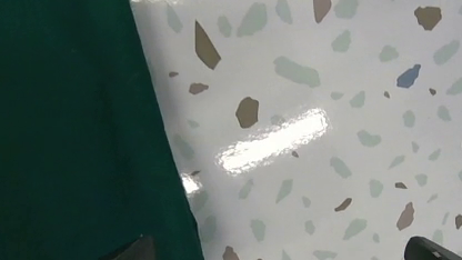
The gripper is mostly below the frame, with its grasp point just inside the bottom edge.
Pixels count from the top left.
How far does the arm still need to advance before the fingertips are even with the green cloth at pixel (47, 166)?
8.8 cm
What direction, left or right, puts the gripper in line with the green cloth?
left
